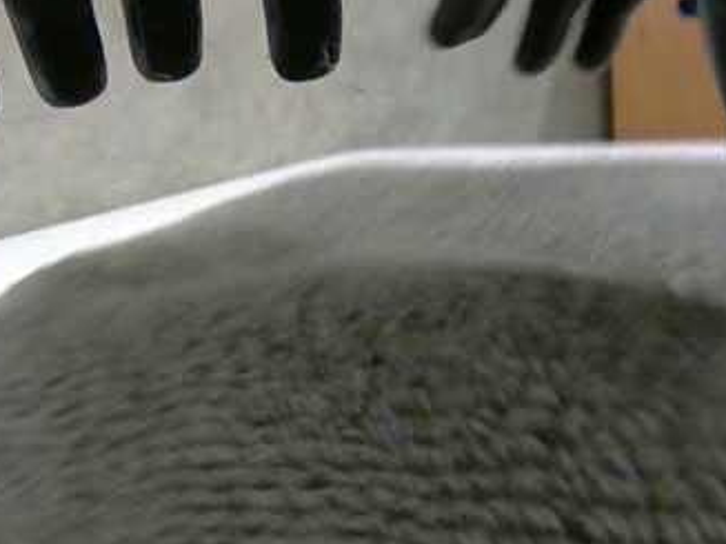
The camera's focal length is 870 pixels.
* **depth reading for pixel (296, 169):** 88.2 centimetres.
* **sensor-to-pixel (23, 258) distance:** 59.7 centimetres.
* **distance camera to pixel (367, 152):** 97.4 centimetres.
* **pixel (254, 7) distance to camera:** 83.7 centimetres.
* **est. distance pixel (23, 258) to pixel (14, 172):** 10.6 centimetres.
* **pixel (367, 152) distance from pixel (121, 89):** 31.7 centimetres.
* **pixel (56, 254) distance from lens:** 60.6 centimetres.
